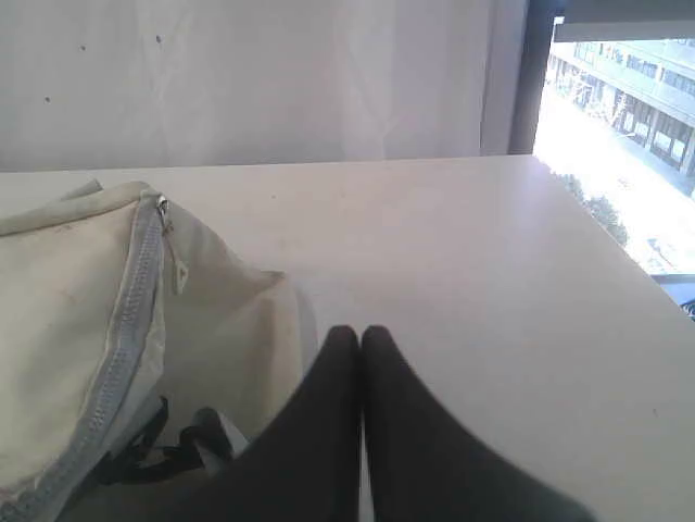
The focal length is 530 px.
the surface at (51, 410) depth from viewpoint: 22.9 centimetres.
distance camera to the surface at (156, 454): 30.3 centimetres.
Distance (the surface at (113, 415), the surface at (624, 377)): 33.6 centimetres.
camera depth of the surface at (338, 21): 69.0 centimetres.
